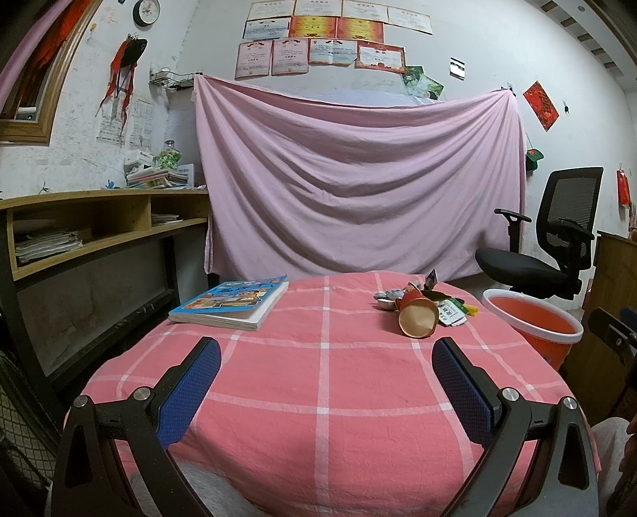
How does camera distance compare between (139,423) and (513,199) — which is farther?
(513,199)

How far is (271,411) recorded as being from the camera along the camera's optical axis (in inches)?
6.79

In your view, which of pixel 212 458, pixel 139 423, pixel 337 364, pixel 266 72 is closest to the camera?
pixel 139 423

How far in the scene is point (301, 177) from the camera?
1153mm

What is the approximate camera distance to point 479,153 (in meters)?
1.11

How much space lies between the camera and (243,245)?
1153mm

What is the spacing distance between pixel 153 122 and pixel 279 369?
4.673 feet

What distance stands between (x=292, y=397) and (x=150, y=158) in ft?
4.06

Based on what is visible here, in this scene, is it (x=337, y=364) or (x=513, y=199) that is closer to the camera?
(x=337, y=364)

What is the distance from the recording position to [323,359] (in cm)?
24.9

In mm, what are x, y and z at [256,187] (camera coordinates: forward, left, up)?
(1125, 288, 333)

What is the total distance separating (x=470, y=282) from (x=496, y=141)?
2.824ft

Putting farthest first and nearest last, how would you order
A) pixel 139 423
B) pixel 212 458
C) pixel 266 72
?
pixel 266 72
pixel 212 458
pixel 139 423

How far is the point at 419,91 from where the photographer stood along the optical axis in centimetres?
109.3

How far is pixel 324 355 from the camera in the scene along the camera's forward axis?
0.838 ft

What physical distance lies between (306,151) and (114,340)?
1.21 meters

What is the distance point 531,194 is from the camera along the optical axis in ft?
3.80

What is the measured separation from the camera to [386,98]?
1108 millimetres

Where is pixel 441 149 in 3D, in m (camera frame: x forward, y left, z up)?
(1.127, -0.639, 0.576)

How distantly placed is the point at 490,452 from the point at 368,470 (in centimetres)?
12.6

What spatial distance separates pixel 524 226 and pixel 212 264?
1806 mm

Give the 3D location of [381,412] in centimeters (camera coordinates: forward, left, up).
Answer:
(17.4, -5.1, -12.5)

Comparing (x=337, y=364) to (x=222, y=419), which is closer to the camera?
(x=222, y=419)
